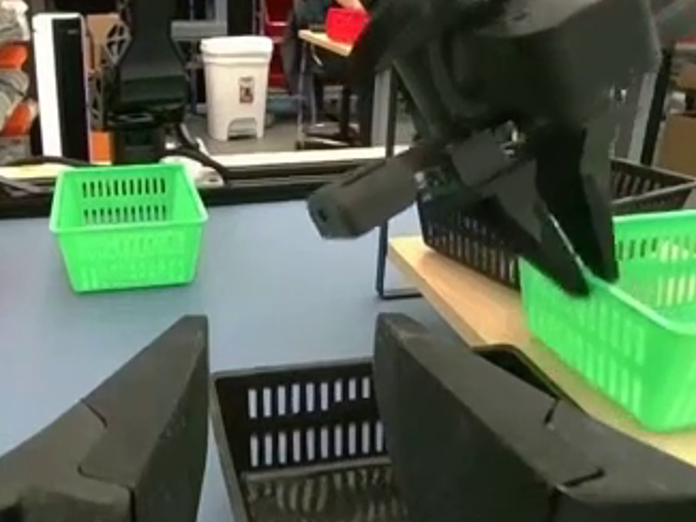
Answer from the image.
> The spot at pixel (x=187, y=195) vs the spot at pixel (x=176, y=341): is the first one farther from the camera? Write 1 for yes and 0 for no.
1
> How much distance separates the camera from the spot at pixel (x=671, y=137)? [millimetres] No need to be exact.
Roughly 3365 millimetres from the viewpoint.
> What is the distance between the camera and the spot at pixel (x=11, y=499)? [millimetres] No need to be exact.
Looks like 32 millimetres.
